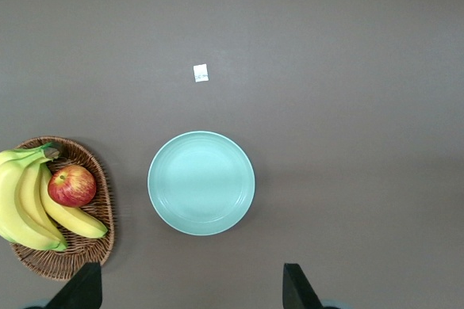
<question>Which direction and how far sideways to align the fingertips with the red-yellow apple? Answer in a sentence.</question>
<answer>To line the gripper up with the red-yellow apple, it needs to move 9.1 inches left.</answer>
<question>Quick one: fingertip distance to the mint-green plate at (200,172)? Answer in a sentence.</question>
<answer>The Euclidean distance from the gripper fingertips to the mint-green plate is 16.6 inches.</answer>
<question>depth of the red-yellow apple
Answer in a sentence.</question>
<answer>The distance between the camera and the red-yellow apple comes out to 20.5 inches.</answer>
